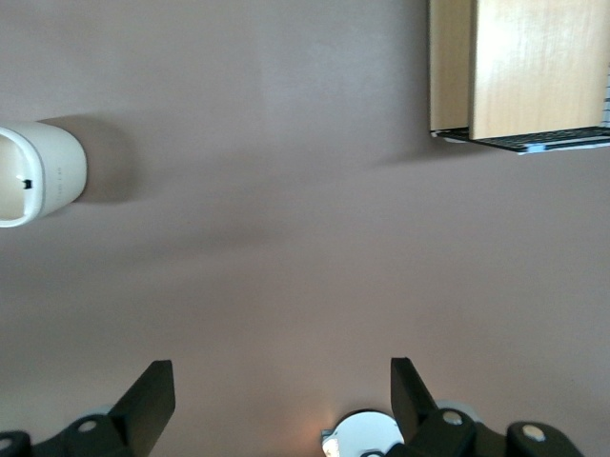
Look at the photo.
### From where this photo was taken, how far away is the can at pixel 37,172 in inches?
18.3 inches.

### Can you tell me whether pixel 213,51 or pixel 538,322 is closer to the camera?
Pixel 213,51.

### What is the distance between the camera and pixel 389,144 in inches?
23.3 inches.

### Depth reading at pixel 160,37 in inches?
21.0 inches.

